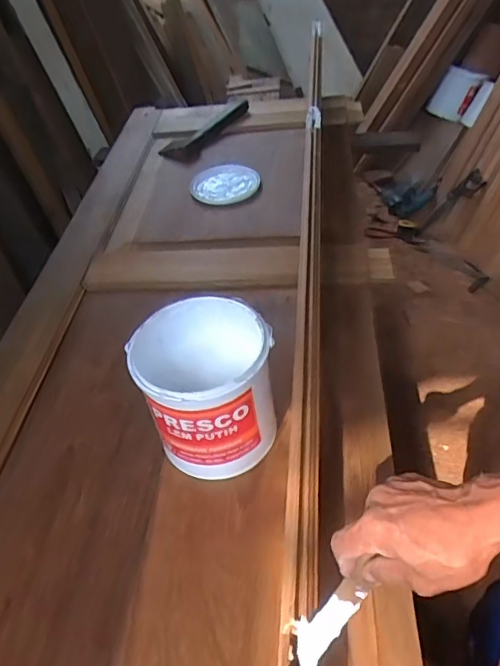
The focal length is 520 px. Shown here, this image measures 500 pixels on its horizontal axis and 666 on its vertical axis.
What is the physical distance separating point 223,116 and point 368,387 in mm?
982

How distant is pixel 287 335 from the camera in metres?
0.961

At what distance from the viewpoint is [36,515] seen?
2.370 feet

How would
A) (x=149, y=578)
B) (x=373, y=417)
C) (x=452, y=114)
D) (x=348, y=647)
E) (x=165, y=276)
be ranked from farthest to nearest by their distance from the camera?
(x=452, y=114), (x=165, y=276), (x=373, y=417), (x=149, y=578), (x=348, y=647)

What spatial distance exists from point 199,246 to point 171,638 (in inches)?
28.85

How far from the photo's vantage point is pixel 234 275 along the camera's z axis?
104.5 centimetres

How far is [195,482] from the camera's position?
2.383 ft

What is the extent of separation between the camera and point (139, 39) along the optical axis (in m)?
1.670

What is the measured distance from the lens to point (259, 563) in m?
0.639

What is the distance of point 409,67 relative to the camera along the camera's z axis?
98.70 inches

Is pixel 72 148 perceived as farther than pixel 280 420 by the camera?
Yes

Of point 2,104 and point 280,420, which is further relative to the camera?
point 2,104

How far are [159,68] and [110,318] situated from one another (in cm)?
117.2

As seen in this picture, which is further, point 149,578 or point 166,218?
point 166,218

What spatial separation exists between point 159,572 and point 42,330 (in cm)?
51.4

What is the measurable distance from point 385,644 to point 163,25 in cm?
200.5

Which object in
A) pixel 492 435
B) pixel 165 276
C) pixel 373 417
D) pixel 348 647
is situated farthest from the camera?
pixel 492 435

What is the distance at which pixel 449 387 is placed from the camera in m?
1.579

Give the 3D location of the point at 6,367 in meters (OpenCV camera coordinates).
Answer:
(-0.420, 0.059, 0.890)

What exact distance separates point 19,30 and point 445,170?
1.638m

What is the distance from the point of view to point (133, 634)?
0.591 m

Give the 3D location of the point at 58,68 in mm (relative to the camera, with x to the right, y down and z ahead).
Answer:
(-548, -760, 1483)

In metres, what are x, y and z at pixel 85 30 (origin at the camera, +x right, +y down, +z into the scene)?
(-0.485, -0.894, 1.524)
